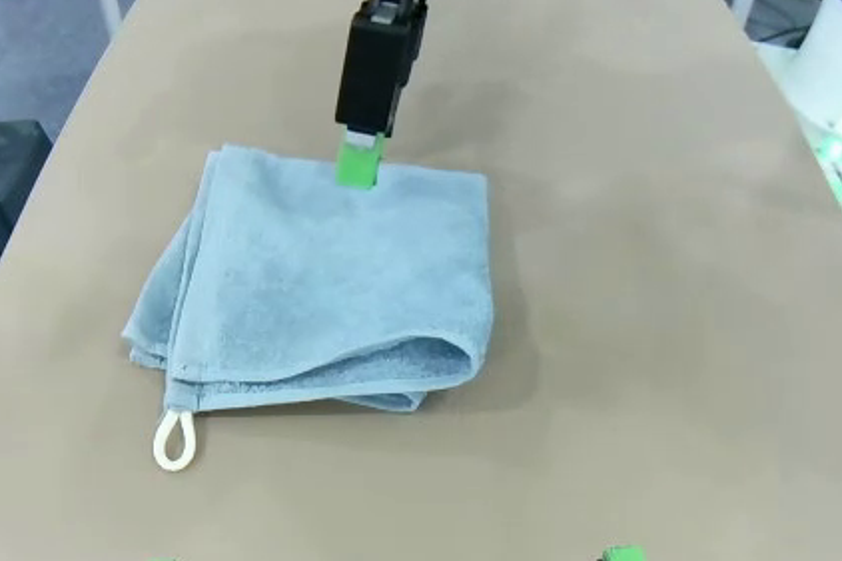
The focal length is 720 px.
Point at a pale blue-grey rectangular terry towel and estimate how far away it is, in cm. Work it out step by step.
Location: (300, 286)
Opposite edges: (150, 278), (487, 278)
Span in the image = 487 - 150 = 337 px
Physical span ≈ 19.8 cm
Distance = focal length * physical span / span in the image = 720 * 19.8 / 337 = 42.3 cm
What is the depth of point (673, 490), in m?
0.347
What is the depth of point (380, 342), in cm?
38.1
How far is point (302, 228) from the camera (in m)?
0.433
